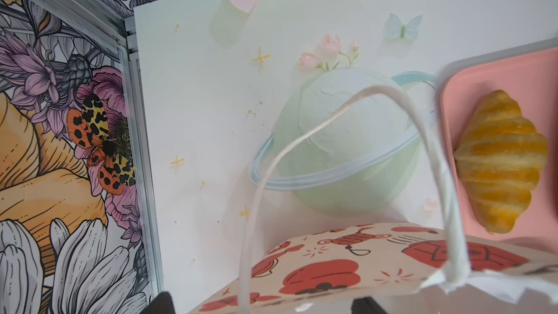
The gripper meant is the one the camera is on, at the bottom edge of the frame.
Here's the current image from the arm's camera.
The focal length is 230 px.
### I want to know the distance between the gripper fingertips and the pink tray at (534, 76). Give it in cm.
Roughly 40.7 cm.

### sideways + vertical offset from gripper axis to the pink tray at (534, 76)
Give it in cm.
Right 32.7 cm / up 6.3 cm.

